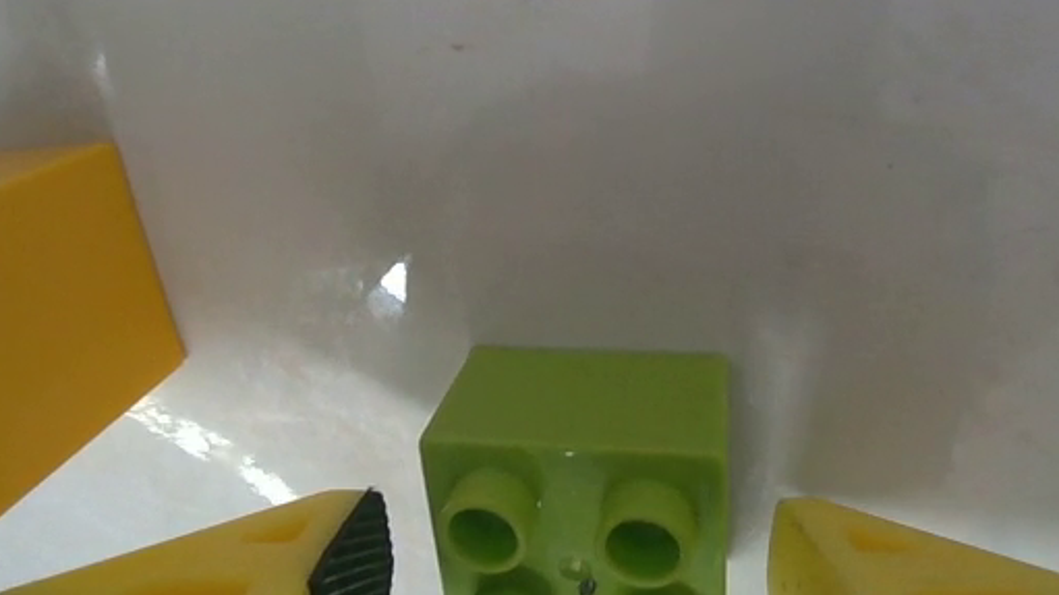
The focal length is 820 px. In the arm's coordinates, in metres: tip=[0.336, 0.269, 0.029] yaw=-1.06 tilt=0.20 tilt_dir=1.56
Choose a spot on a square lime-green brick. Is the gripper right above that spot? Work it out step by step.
Square lime-green brick: at (573, 461)
Where the gripper would land: (577, 529)
Gap right in the picture ≈ 0.001 m
Gap up in the picture ≈ 0.016 m
Picture right, in the arm's axes = (cos(yaw), sin(yaw)) = (cos(-1.06), sin(-1.06)) = (0.489, -0.872)
Picture up, in the arm's axes = (-sin(yaw), cos(yaw)) = (0.872, 0.489)
Move = gap right * picture right + gap up * picture up = 0.001 * (0.489, -0.872) + 0.016 * (0.872, 0.489) = (0.014, 0.007) m
Target = tip + move = (0.336, 0.269) + (0.014, 0.007) = (0.350, 0.276) m
Distance to move = sqrt(0.014^2 + 0.007^2) = 0.016 m
Lined up (within 0.02 m)? 0.016 < 0.02, so yes
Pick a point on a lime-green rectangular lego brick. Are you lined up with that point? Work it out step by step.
Lime-green rectangular lego brick: at (539, 399)
Where the gripper would land: (577, 529)
Gap right in the picture ≈ -0.004 m
Gap up in the picture ≈ 0.017 m
Picture right, in the arm's axes = (cos(yaw), sin(yaw)) = (cos(-1.06), sin(-1.06)) = (0.489, -0.872)
Picture up, in the arm's axes = (-sin(yaw), cos(yaw)) = (0.872, 0.489)
Move = gap right * picture right + gap up * picture up = -0.004 * (0.489, -0.872) + 0.017 * (0.872, 0.489) = (0.013, 0.012) m
Target = tip + move = (0.336, 0.269) + (0.013, 0.012) = (0.349, 0.281) m
Distance to move = sqrt(0.013^2 + 0.012^2) = 0.018 m
Lined up (within 0.02 m)? 0.018 < 0.02, so yes
